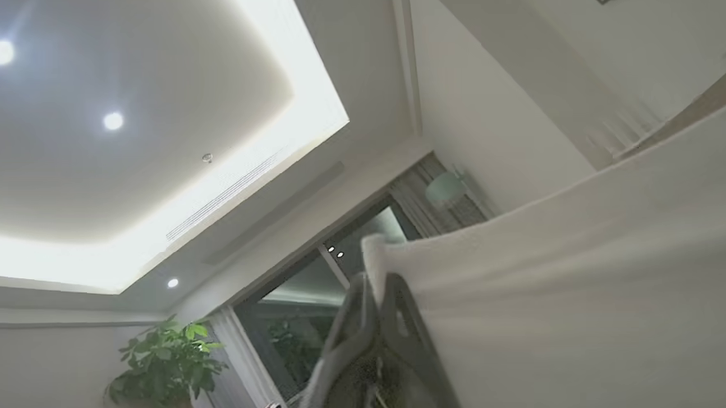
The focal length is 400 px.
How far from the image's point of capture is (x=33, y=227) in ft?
7.76

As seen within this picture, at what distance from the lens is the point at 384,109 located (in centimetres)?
344.6

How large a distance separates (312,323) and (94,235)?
1927 millimetres

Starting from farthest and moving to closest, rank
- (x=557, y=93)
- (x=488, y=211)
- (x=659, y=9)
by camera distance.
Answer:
(x=488, y=211) → (x=557, y=93) → (x=659, y=9)

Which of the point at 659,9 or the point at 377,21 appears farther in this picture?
the point at 377,21

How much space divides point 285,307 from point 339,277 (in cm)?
60.5

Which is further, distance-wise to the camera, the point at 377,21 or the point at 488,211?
the point at 488,211

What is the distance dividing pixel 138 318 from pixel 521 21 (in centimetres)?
345.8

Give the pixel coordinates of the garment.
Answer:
[631,307]

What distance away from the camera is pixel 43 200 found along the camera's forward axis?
2.27m

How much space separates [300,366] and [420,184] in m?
2.03

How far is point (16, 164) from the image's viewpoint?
201.6cm

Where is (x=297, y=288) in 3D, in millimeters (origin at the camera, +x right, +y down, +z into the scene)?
(-638, 822, 3896)

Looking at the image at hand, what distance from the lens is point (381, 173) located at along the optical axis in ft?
12.37

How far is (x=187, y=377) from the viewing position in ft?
9.27

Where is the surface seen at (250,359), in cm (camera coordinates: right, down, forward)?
(-102.3, 140.3, 359.0)

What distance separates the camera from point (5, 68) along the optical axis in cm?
167.6

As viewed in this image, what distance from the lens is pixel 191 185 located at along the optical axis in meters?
2.90
